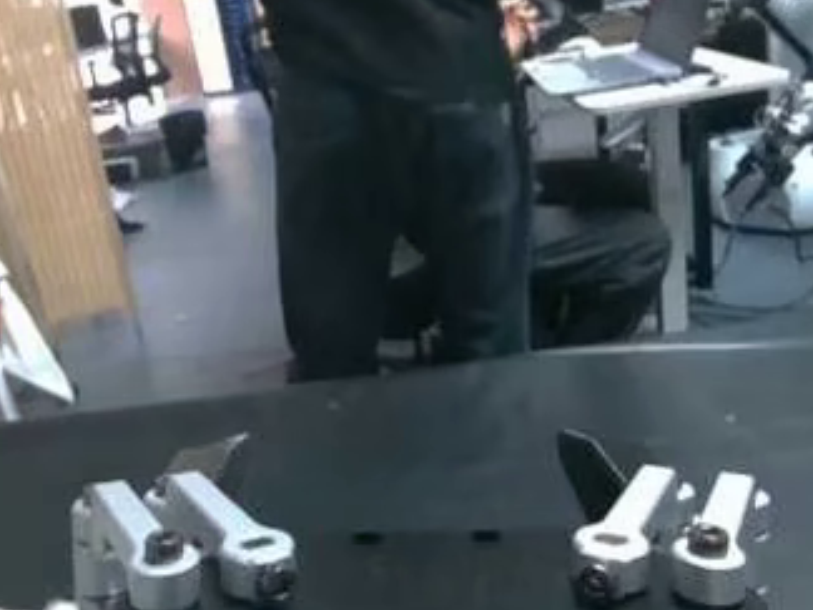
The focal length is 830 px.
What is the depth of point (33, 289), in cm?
232.5
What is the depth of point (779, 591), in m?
0.412
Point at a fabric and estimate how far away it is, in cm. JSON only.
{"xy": [395, 166], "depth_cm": 114.0}
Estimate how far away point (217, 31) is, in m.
7.085
